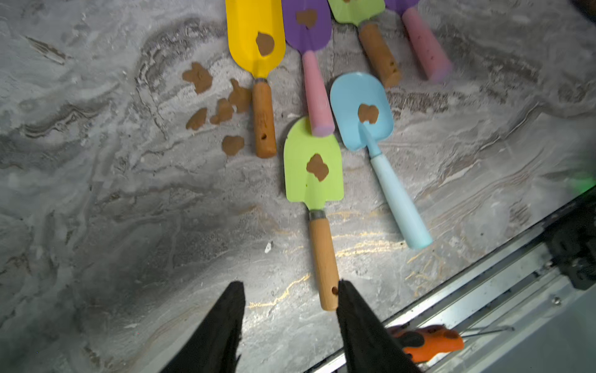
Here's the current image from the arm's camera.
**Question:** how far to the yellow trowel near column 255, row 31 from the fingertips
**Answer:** 27.3 cm from the fingertips.

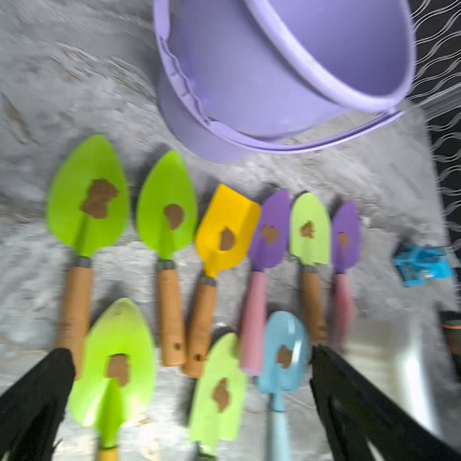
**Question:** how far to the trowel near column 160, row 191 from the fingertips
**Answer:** 20.1 cm from the fingertips.

